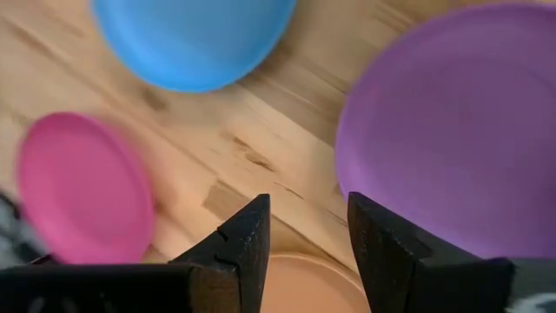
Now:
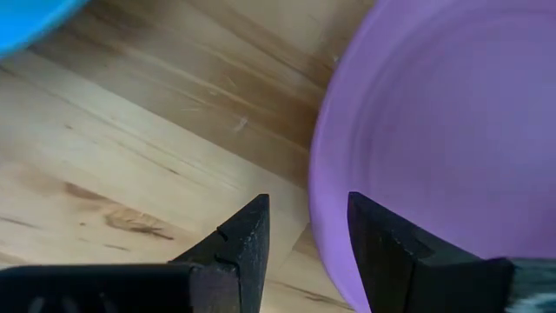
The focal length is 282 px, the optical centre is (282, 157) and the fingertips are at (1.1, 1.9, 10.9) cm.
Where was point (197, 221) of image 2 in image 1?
[284, 163]
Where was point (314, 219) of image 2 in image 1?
[339, 179]
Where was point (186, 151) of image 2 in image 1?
[286, 128]
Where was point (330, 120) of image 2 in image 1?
[350, 109]
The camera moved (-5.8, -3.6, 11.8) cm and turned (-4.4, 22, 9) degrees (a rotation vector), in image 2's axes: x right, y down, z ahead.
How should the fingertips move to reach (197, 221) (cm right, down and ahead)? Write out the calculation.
In image 1: (284, 163)
Lens distortion: small
Without the rotation = (284, 163) rotated by (4.4, -22, -9) degrees = (170, 149)
Parallax in y = 149 - 221 = -72 px
Pixels from centre = 149 - 157 = -8 px
Depth = (focal length * move down - pixels from centre * move ahead) / parallax = (282 * (-3.6) - (-8) * 11.8) / (-72) = (-1015.2 - (-94.4)) / (-72) = -920.8 / (-72) = 12.8 cm
Right of the camera = (x - centre x) * depth / focal length = (197 - 282) * 12.8 / 282 = -3.9 cm
Down from the camera = (y - centre y) * depth / focal length = (221 - 157) * 12.8 / 282 = 2.9 cm
Offset = (right, down, depth) - fingertips = (-3.9, 2.9, 12.8) - (1.1, 1.9, 10.9) = (-5.0, 1.0, 1.9) cm
Between the fingers? maybe
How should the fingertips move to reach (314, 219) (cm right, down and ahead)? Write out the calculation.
In image 1: (339, 179)
Lens distortion: small
Without the rotation = (339, 179) rotated by (4.4, -22, -9) degrees = (231, 157)
Parallax in x = 231 - 314 = -83 px
Pixels from centre = 231 - 282 = -51 px
Depth = (focal length * move right - pixels from centre * move ahead) / parallax = (282 * (-5.8) - (-51) * 11.8) / (-83) = (-1635.6 - (-601.8)) / (-83) = -1033.8 / (-83) = 12.5 cm
Right of the camera = (x - centre x) * depth / focal length = (314 - 282) * 12.5 / 282 = 1.4 cm
Down from the camera = (y - centre y) * depth / focal length = (219 - 157) * 12.5 / 282 = 2.7 cm
Offset = (right, down, depth) - fingertips = (1.4, 2.7, 12.5) - (1.1, 1.9, 10.9) = (0.3, 0.8, 1.6) cm
Between the fingers? maybe
